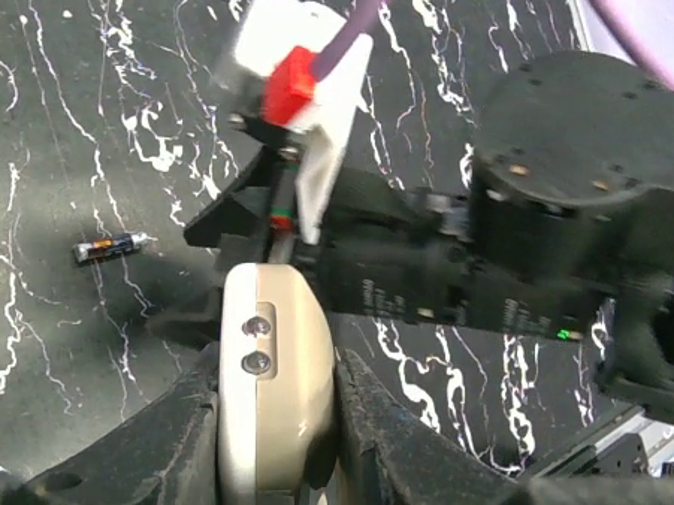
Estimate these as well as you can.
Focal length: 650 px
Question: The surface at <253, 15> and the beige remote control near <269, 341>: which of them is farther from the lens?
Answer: surface at <253, 15>

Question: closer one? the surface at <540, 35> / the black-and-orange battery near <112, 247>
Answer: black-and-orange battery near <112, 247>

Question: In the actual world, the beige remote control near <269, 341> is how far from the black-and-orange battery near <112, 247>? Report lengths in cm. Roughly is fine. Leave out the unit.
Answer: 28

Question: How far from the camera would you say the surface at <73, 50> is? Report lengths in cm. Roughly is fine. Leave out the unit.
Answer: 38

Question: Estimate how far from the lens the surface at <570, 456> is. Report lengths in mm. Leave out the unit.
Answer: 592

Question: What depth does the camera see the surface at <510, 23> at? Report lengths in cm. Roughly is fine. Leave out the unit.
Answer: 66

